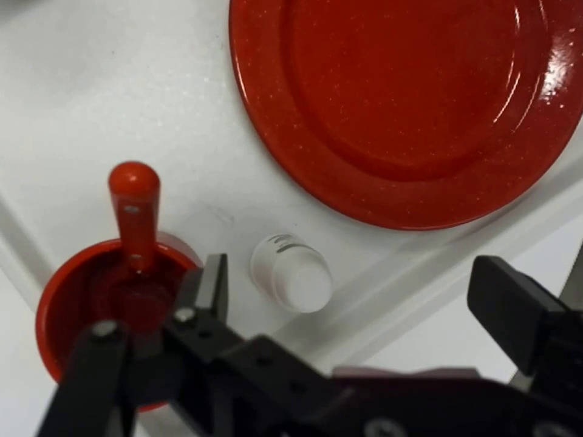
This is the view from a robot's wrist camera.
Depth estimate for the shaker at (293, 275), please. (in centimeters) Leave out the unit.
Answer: 25
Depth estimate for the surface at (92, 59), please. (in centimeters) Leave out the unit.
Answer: 29
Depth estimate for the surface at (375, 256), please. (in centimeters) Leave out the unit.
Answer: 33
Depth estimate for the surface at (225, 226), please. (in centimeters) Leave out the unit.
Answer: 31
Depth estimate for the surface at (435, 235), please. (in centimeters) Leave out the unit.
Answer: 34
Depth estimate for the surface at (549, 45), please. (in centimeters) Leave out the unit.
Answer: 33
